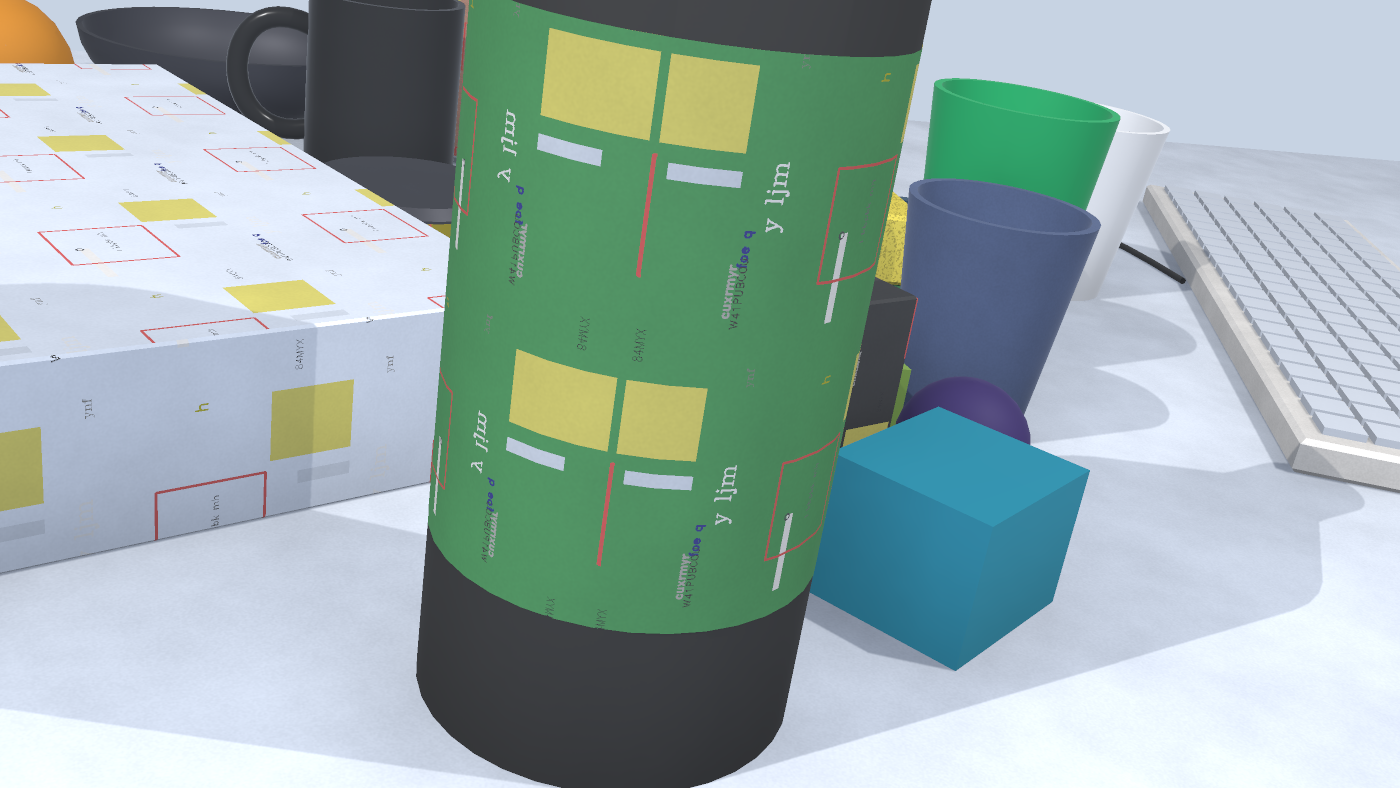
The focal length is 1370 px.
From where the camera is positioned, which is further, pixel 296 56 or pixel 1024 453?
pixel 296 56

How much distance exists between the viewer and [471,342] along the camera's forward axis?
26.5 cm

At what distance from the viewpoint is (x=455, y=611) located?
286 millimetres

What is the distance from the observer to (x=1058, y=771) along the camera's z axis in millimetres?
316

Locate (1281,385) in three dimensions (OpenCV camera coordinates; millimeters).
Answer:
(236, -3, 555)

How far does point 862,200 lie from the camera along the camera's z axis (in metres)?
0.25

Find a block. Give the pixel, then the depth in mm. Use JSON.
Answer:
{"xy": [946, 533], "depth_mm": 342}

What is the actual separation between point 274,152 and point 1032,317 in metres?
0.28

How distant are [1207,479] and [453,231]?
32.4cm

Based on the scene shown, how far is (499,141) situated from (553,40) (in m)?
0.02

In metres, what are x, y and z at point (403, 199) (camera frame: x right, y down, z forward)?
(-0.117, -0.077, 0.540)

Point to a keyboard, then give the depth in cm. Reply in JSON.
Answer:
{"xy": [1298, 325], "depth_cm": 62.9}

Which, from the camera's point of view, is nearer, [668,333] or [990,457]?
[668,333]

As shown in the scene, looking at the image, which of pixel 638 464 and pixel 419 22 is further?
pixel 419 22

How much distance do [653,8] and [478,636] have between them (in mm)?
132

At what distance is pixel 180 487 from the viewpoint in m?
0.35

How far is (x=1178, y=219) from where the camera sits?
81.3 centimetres

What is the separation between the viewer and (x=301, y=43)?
830mm

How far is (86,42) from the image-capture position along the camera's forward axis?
71.2 centimetres
